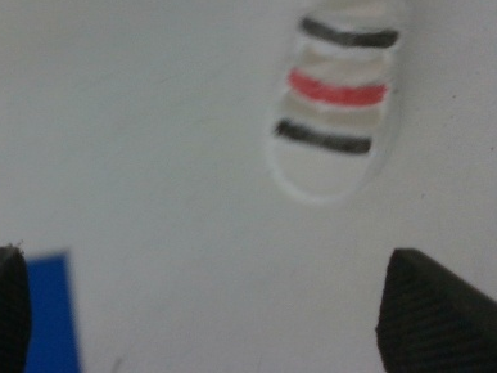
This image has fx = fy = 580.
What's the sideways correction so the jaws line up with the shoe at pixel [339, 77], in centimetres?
6.5 right
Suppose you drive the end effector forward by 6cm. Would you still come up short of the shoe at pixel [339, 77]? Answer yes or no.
yes
